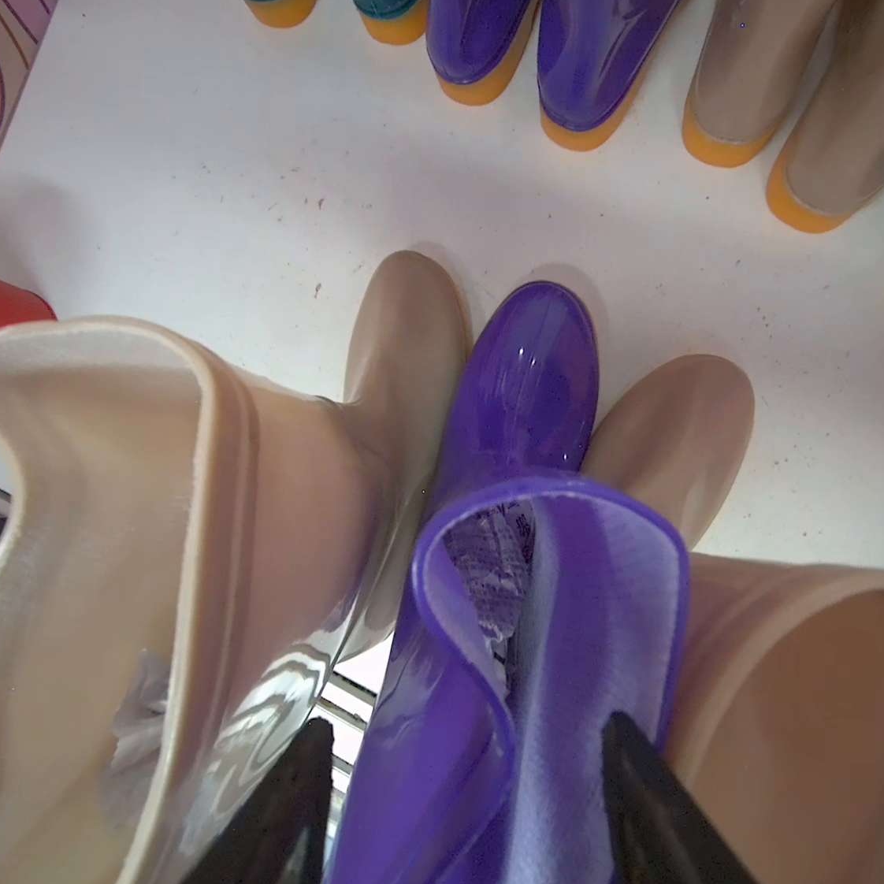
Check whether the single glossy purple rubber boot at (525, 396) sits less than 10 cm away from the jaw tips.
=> No
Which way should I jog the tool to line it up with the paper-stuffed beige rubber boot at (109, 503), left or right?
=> Measured against the claw, the paper-stuffed beige rubber boot at (109, 503) lies left.
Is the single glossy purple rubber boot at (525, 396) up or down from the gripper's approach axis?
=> In the end effector's frame, the vertical direction toward the single glossy purple rubber boot at (525, 396) is down.
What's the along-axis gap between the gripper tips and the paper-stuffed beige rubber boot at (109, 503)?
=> The forward distance from the fingertips along the tool axis to the paper-stuffed beige rubber boot at (109, 503) is 5.7 cm.
